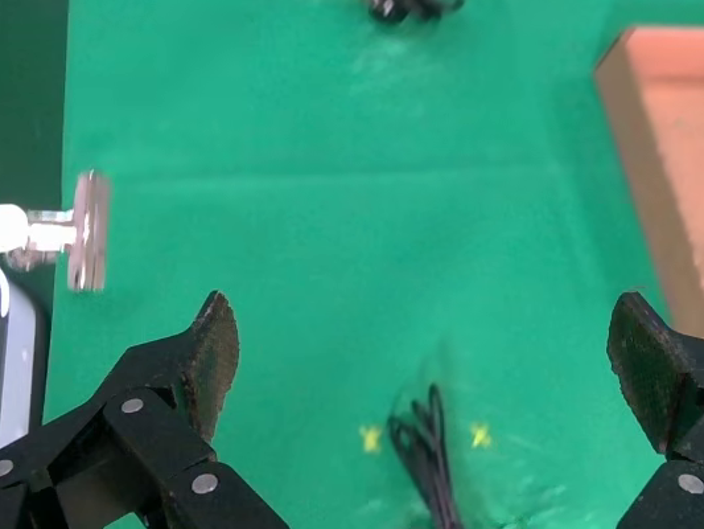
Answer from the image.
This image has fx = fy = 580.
Has point (x=95, y=308) got more than 60 centimeters of space between it and the camera? Return a boolean.
False
Can you estimate how far point (x=499, y=237) is from the box at (x=643, y=188)? Report lengths in cm.
12.4
What is the depth value of the box at (x=643, y=188)? Report lengths in cm.
41.9
